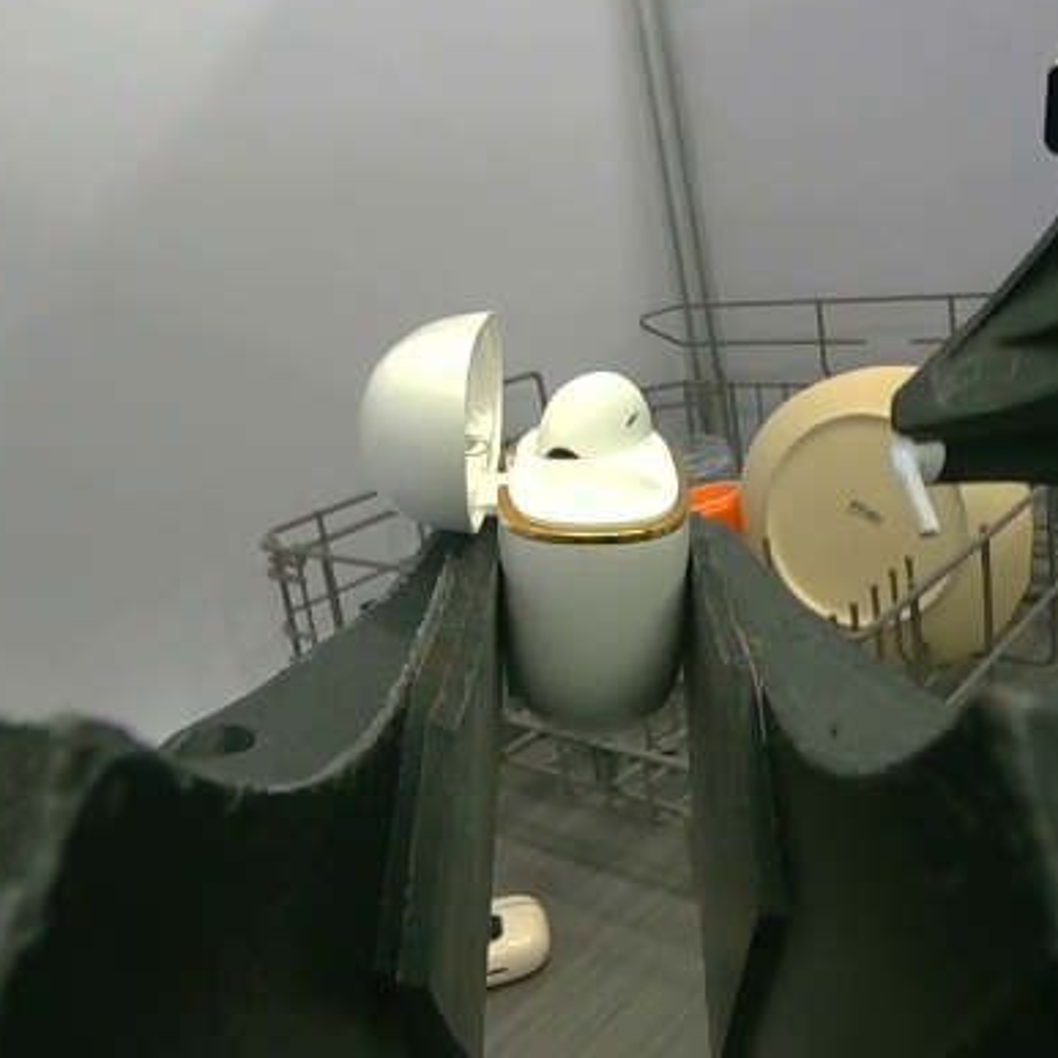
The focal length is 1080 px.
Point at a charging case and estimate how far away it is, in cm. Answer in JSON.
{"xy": [591, 526], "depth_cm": 11.4}
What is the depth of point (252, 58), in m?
0.75
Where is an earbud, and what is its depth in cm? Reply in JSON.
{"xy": [597, 416], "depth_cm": 13.2}
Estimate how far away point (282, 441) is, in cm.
77.3
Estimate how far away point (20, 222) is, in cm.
64.5
